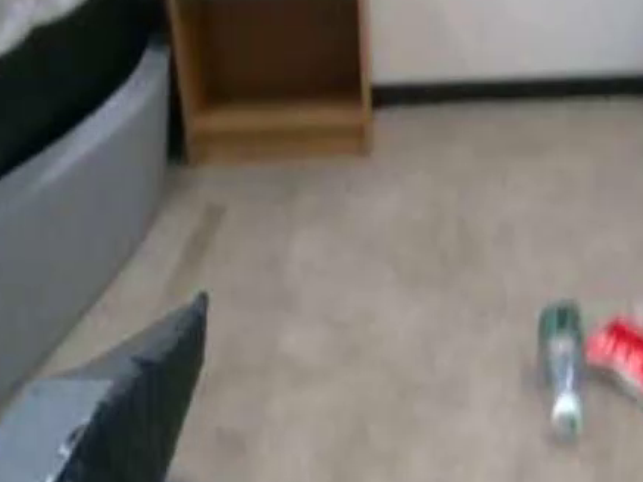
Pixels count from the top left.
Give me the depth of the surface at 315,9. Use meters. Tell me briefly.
Roughly 1.80 metres.
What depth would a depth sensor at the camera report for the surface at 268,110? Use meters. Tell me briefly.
Looks like 1.65 metres.
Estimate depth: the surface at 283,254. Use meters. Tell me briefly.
That's 1.24 metres.
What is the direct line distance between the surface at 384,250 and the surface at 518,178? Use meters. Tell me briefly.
~0.38 metres
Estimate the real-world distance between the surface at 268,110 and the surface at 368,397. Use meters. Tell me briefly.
Roughly 0.85 metres in a straight line.
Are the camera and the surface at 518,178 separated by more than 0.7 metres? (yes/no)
yes
